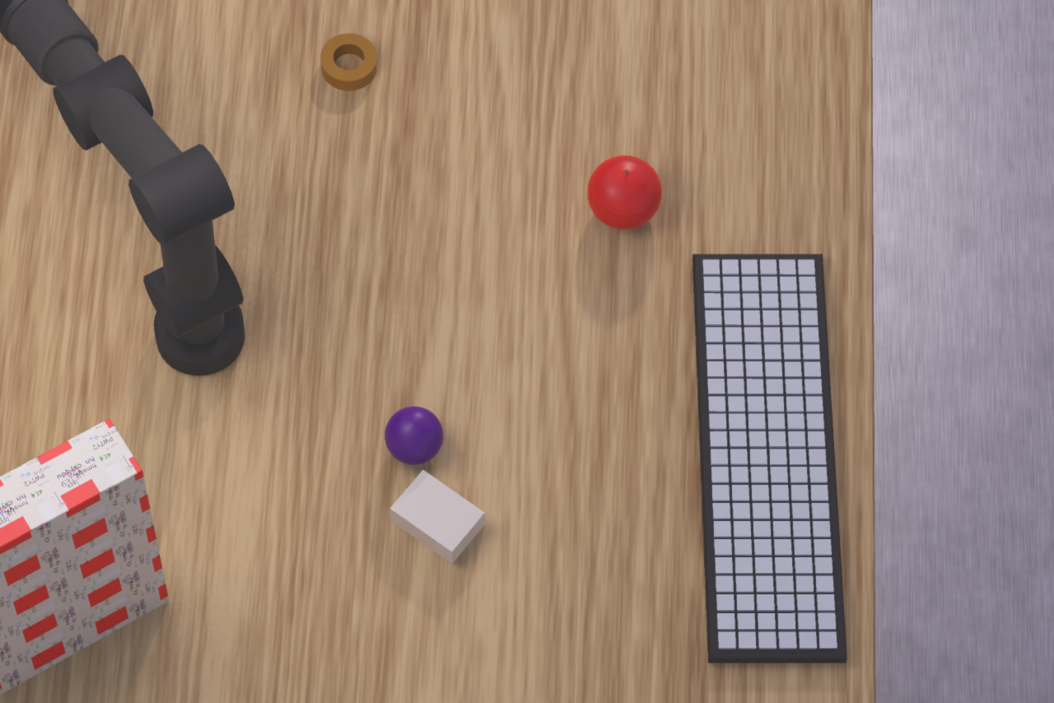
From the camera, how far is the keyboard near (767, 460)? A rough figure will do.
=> 10 ft
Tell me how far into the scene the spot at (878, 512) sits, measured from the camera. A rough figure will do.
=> 13 ft
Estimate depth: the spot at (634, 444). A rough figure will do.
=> 10 ft
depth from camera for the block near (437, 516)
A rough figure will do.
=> 10 ft
